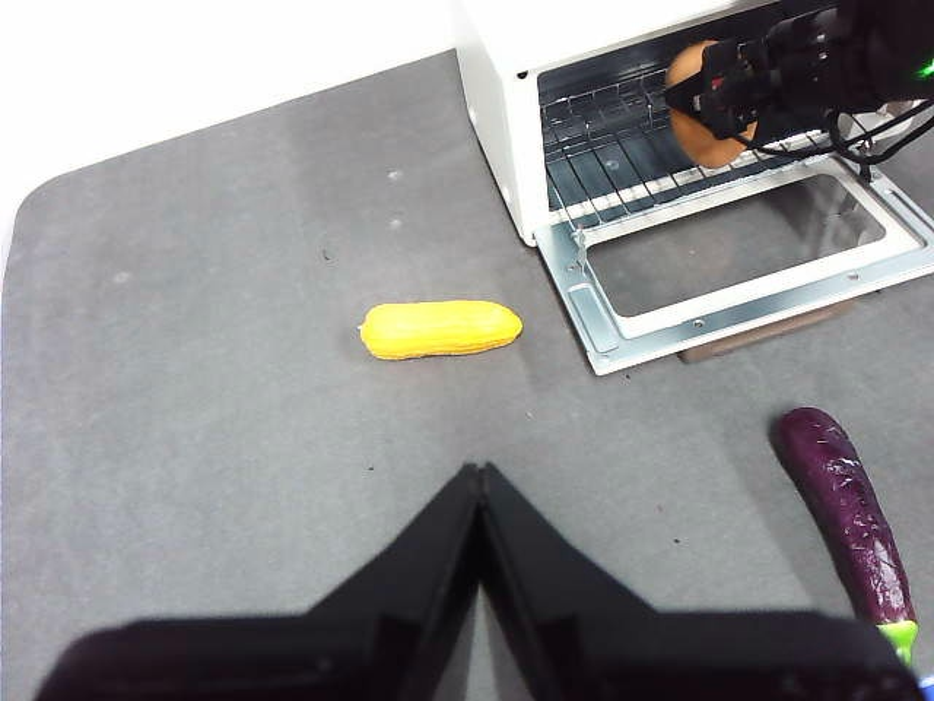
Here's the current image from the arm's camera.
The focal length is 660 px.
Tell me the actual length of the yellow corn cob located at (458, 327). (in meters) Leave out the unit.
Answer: 0.14
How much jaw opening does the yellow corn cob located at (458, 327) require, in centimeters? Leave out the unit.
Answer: 4
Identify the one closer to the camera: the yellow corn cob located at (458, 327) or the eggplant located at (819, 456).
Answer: eggplant
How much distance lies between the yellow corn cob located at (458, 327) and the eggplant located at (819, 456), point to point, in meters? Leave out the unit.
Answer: 0.28
